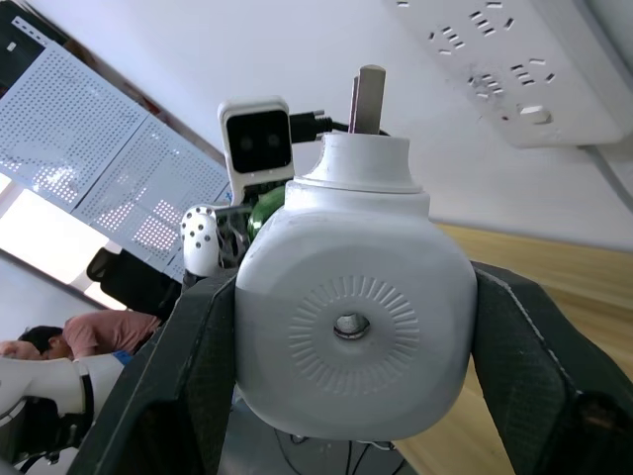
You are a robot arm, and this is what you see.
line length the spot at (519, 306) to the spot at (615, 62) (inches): 8.5
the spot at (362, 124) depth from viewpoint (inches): 3.9
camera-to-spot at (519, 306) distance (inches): 2.8
